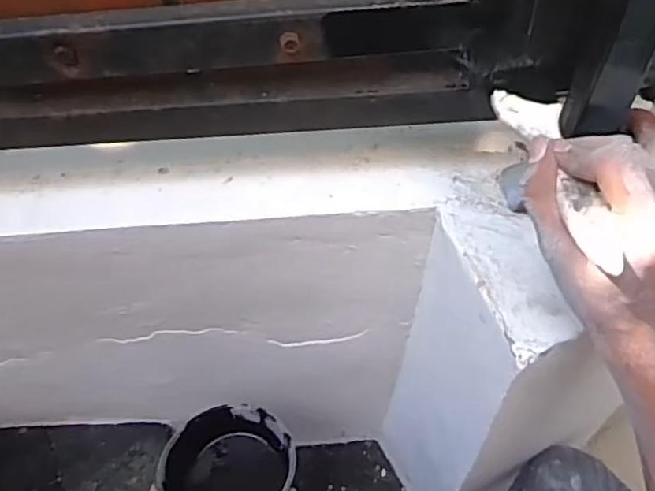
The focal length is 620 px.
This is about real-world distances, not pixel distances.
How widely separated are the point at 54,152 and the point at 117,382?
1.413 feet

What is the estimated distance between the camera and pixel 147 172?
0.55m

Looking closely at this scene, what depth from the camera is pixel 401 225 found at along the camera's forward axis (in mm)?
524

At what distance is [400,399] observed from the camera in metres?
0.85

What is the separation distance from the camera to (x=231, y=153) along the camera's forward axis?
1.843 ft

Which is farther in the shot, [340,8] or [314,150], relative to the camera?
[314,150]

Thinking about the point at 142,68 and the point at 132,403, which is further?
the point at 132,403

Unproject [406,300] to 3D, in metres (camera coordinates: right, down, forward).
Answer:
(0.083, 0.058, 0.648)

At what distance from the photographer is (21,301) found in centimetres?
64.5

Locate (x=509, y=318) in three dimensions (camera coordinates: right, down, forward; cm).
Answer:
(13.0, 5.2, 44.1)

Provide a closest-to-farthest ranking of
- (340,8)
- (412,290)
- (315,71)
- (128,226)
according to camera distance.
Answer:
(340,8) → (315,71) → (128,226) → (412,290)

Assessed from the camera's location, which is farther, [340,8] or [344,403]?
[344,403]

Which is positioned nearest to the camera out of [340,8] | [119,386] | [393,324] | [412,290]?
[340,8]

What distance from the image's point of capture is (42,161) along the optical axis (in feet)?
1.86

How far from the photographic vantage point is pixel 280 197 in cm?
52.6

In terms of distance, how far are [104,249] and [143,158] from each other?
9.1 cm

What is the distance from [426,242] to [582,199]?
0.24 m

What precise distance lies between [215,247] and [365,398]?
1.630 feet

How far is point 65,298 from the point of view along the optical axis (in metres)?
0.64

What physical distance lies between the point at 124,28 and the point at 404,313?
15.92 inches

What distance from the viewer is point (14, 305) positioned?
0.65m

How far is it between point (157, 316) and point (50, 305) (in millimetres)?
110

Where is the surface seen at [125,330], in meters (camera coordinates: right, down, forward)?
(-0.226, 0.095, 0.692)
